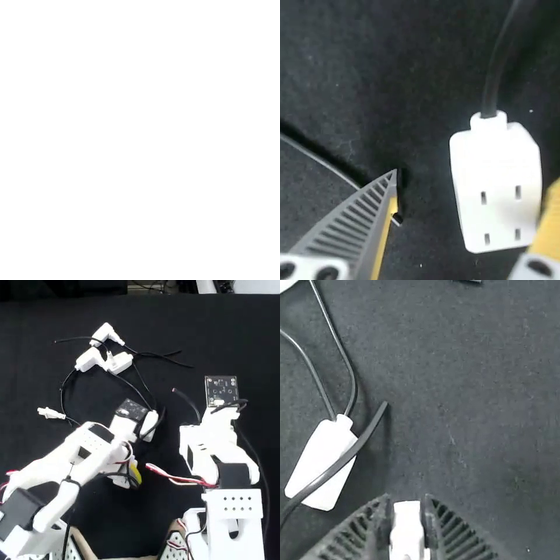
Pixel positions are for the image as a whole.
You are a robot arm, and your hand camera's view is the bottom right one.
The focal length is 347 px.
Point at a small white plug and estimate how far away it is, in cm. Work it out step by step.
Location: (406, 535)
Opposite edges: (389, 541), (424, 539)
Apparent span = sqrt((424 - 389)**2 + (541 - 539)**2) = 35 px
Physical span ~ 1.2 cm
Depth = focal length * physical span / apparent span = 347 * 1.2 / 35 = 11.9 cm
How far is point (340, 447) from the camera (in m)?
0.20
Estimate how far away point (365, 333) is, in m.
0.24
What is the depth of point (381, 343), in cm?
23.8
